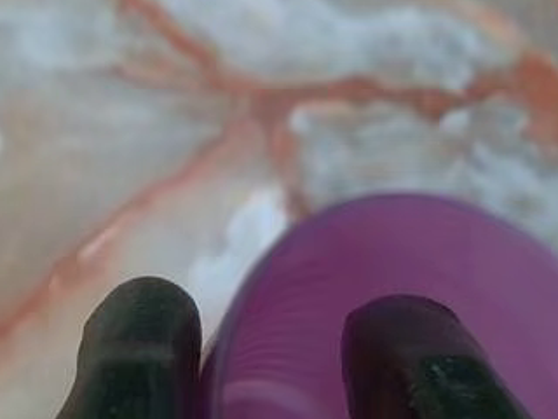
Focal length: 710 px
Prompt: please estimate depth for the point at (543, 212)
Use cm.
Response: 24.2 cm

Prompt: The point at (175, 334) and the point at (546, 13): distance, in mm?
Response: 261 mm

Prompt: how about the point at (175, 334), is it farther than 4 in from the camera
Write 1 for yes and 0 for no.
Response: 0

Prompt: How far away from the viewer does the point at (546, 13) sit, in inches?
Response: 11.7 in

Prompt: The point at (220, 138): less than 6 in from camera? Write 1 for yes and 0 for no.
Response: 0

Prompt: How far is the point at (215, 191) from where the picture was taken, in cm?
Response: 21.3 cm

